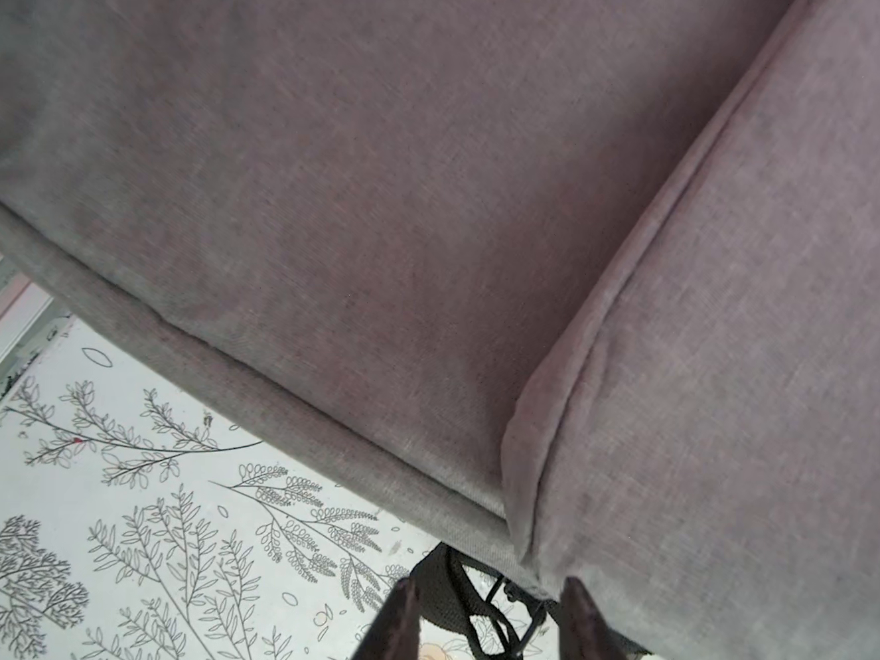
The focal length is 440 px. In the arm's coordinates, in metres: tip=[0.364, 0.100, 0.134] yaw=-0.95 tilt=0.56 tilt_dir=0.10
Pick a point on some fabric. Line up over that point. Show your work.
Fabric: pixel (825, 441)
Where the gripper would land: (458, 525)
Gap right in the picture ≈ 0.100 m
Gap up in the picture ≈ 0.023 m
Picture right, in the arm's axes = (cos(yaw), sin(yaw)) = (cos(-0.95), sin(-0.95)) = (0.582, -0.813)
Picture up, in the arm's axes = (-sin(yaw), cos(yaw)) = (0.813, 0.582)
Move = gap right × picture right + gap up × picture up = 0.100 × (0.582, -0.813) + 0.023 × (0.813, 0.582) = (0.077, -0.068) m
New position = tip + move = (0.364, 0.100) + (0.077, -0.068) = (0.441, 0.032) m
Length of the move = √(0.077² + (-0.068)²) = 0.103 m
Lined up already (within 0.02 m)? 0.103 ≥ 0.02, so no
